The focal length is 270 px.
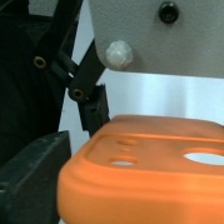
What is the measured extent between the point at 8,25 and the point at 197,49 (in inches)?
15.72

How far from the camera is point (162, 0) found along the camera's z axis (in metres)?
0.06

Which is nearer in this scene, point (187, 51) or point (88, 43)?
point (187, 51)

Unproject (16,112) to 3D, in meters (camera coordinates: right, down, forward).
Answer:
(-0.100, 0.001, 0.314)

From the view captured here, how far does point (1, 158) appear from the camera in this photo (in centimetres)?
28.4

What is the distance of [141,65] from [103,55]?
1.0 cm

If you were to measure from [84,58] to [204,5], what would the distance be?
7.3 centimetres

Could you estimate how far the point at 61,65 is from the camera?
13.5 cm

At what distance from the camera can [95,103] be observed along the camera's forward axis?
0.464 feet

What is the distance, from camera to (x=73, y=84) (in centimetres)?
13.5

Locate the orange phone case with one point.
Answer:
(203, 187)

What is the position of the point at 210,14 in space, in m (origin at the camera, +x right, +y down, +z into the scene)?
(0.024, -0.023, 0.063)

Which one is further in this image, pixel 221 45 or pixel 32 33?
pixel 32 33

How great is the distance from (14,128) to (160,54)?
25.8 cm

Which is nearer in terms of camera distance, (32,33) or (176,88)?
(176,88)

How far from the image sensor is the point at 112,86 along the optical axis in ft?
0.87

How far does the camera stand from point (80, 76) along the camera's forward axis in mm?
132

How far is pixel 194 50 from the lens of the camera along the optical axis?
2.67 inches
